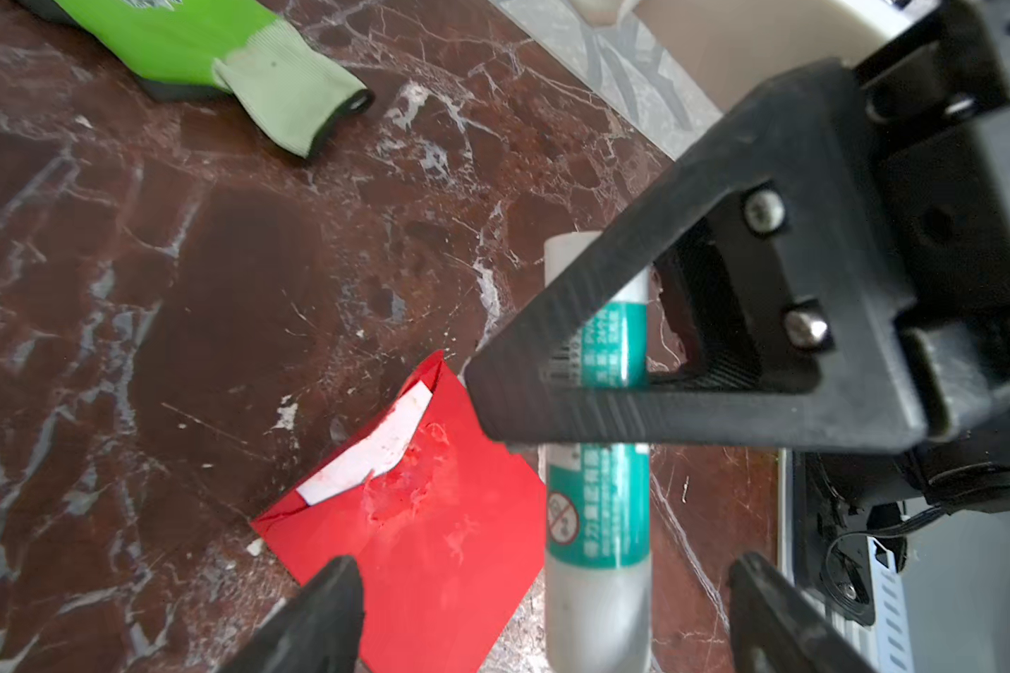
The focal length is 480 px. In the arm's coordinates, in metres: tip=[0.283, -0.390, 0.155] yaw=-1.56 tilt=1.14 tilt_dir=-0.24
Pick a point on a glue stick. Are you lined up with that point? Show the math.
Glue stick: at (597, 518)
Where the gripper would land if lowered straight down: (541, 578)
Offset right in the picture ≈ 0.006 m
Offset up in the picture ≈ 0.010 m
Picture right, in the arm's axes = (cos(yaw), sin(yaw)) = (cos(-1.56), sin(-1.56)) = (0.011, -1.000)
Picture up, in the arm's axes = (-sin(yaw), cos(yaw)) = (1.000, 0.011)
Move = offset right × picture right + offset up × picture up = 0.006 × (0.011, -1.000) + 0.010 × (1.000, 0.011) = (0.010, -0.006) m
New position = tip + move = (0.283, -0.390) + (0.010, -0.006) = (0.293, -0.396) m
Distance to move = √(0.010² + (-0.006)²) = 0.012 m
Lined up (within 0.02 m)? 0.012 < 0.02, so yes
